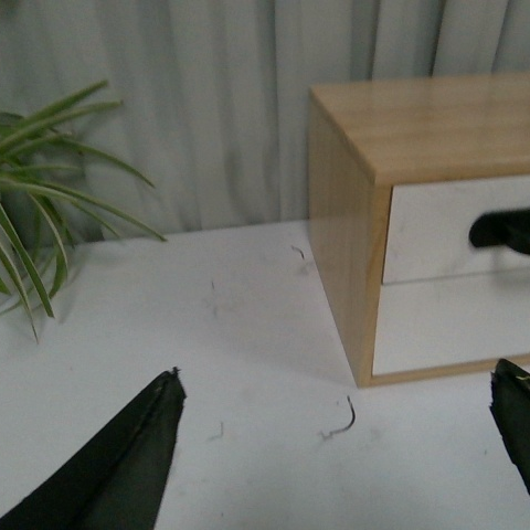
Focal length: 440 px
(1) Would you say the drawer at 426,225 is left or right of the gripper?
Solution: right
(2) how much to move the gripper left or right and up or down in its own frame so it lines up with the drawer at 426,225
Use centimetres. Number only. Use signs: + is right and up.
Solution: 9.0, -5.5
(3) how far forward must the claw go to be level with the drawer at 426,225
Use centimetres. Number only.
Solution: 20.1
